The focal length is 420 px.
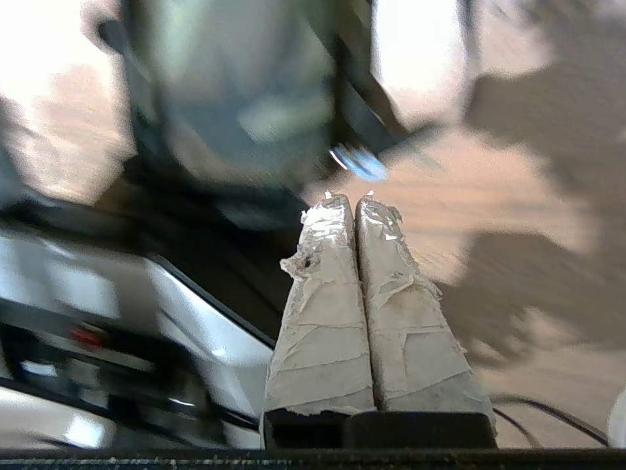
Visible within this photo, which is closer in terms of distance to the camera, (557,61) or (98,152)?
(557,61)

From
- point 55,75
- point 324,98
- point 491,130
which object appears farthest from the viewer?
point 55,75

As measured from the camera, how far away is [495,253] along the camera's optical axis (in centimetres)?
54.3

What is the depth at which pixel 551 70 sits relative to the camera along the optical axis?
431 millimetres

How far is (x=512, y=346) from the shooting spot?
606 mm

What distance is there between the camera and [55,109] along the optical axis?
646mm

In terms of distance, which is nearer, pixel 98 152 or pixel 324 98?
pixel 324 98

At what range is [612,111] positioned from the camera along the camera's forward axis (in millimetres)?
431

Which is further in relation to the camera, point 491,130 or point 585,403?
point 585,403

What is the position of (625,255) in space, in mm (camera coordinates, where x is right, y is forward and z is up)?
(373, 494, -25)

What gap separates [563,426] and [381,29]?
25.37 inches

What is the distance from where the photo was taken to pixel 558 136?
0.46 m

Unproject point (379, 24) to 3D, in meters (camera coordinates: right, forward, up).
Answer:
(0.073, 0.460, 0.229)

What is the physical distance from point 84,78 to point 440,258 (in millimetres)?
562

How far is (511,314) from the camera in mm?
578

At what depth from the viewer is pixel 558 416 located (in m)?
0.65

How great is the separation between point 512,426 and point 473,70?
1.857 feet

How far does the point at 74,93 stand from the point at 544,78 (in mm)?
622

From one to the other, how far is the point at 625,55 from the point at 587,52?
0.03 meters

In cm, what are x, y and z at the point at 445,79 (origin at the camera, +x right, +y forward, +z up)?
(14.7, 46.5, 17.1)

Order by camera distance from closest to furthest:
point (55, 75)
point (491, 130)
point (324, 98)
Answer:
1. point (324, 98)
2. point (491, 130)
3. point (55, 75)

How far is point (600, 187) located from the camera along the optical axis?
0.47 meters

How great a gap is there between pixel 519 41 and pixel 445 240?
24.5cm
